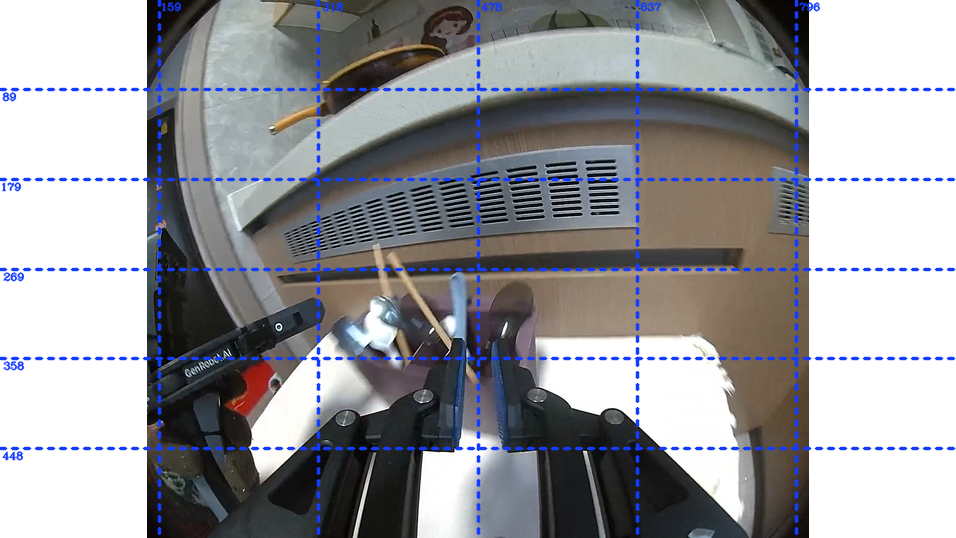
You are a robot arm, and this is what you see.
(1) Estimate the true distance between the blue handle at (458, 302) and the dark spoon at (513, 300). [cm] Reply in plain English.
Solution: The distance is about 5.3 cm.
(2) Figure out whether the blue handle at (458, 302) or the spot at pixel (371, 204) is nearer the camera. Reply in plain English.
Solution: Pretty sure it's the blue handle at (458, 302).
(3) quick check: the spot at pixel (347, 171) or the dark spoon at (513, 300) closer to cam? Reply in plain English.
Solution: The dark spoon at (513, 300), it seems.
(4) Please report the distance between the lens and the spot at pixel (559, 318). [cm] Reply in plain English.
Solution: The spot at pixel (559, 318) sits about 29.3 cm away.
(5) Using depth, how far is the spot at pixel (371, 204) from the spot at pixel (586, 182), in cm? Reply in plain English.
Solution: ~25.1 cm
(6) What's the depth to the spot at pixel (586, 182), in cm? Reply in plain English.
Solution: Looks like 20.6 cm.
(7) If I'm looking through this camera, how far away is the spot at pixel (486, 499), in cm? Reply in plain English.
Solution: Somewhere near 15.6 cm.
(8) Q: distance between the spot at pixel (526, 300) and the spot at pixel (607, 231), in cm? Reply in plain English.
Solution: That's roughly 11.1 cm.
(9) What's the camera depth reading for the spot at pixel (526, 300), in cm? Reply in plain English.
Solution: It's about 20.1 cm away.
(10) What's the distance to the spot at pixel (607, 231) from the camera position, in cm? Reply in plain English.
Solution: About 22.2 cm.
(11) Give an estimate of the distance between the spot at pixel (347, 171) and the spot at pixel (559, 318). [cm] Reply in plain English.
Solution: Around 32.9 cm, point to point.
